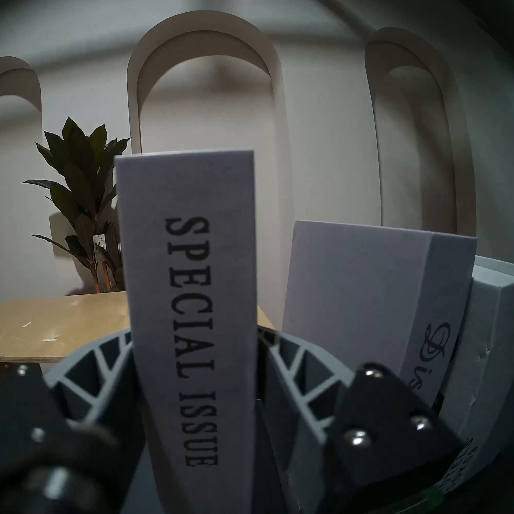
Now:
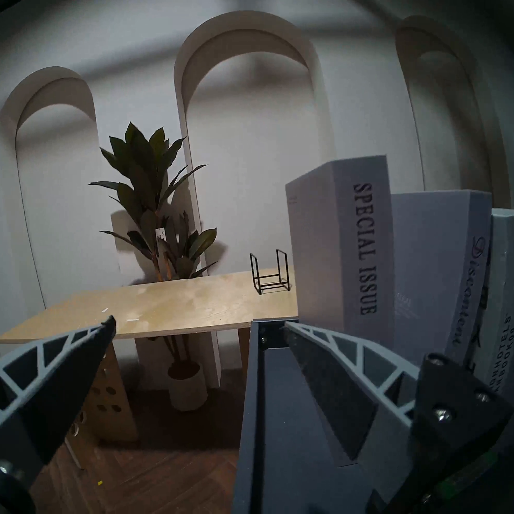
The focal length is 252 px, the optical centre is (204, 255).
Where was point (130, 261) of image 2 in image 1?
[68, 268]
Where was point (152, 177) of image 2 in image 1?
[91, 178]
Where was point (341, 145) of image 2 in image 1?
[296, 159]
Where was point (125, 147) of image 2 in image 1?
[62, 143]
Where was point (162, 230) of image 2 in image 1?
[102, 237]
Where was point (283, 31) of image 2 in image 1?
[248, 36]
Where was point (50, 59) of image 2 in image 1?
[4, 49]
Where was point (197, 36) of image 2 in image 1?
[157, 33]
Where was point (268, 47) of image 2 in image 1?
[231, 51]
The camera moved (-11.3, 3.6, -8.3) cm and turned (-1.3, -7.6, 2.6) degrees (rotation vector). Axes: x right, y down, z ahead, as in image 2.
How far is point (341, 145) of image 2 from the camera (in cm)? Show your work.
Same point in image 1: (296, 159)
Lens distortion: too large to triangulate
Depth ≈ 124.6 cm
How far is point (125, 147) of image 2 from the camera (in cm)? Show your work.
Same point in image 1: (62, 143)
Lens distortion: too large to triangulate
Depth ≈ 108.8 cm
